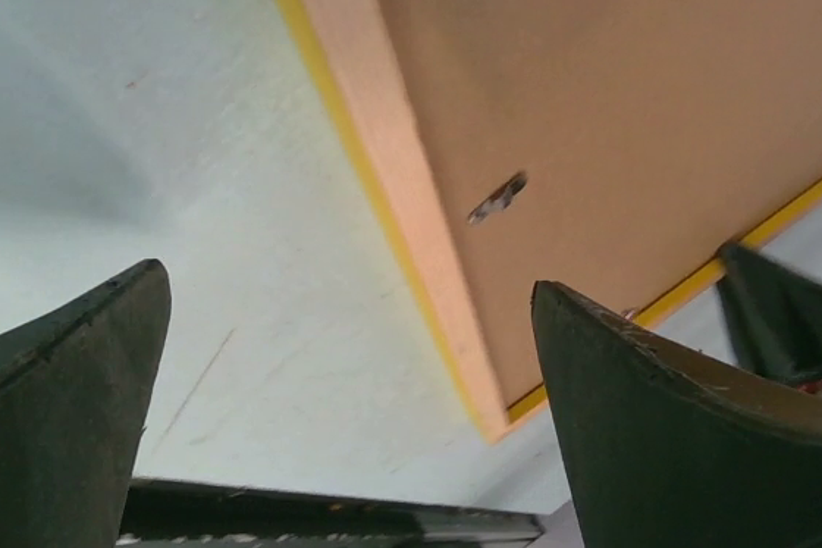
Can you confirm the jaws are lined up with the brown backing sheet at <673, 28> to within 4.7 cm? no
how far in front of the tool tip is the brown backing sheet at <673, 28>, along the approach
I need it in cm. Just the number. 10.2
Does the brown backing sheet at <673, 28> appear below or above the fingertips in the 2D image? above
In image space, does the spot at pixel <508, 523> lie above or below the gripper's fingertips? below
